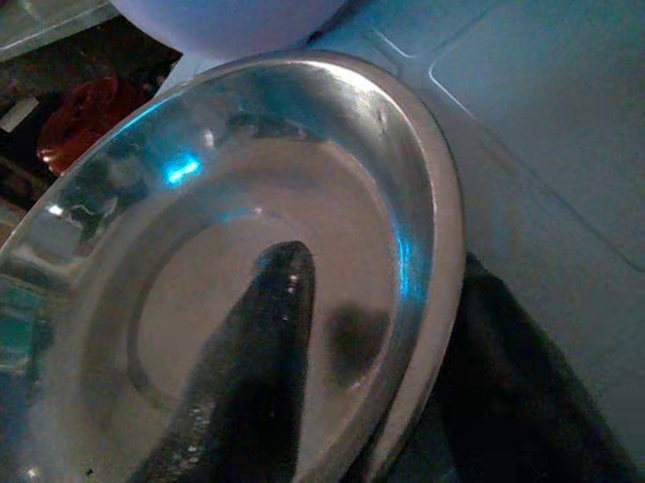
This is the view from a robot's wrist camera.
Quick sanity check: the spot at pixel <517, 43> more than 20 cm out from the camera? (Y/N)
N
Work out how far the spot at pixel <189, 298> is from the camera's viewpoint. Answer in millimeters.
155 mm
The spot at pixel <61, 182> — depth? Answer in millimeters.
169 mm
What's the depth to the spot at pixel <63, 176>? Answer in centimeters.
17.0 cm
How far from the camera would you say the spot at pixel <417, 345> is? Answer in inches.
2.6 in
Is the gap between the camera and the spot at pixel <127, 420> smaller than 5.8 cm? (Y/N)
N
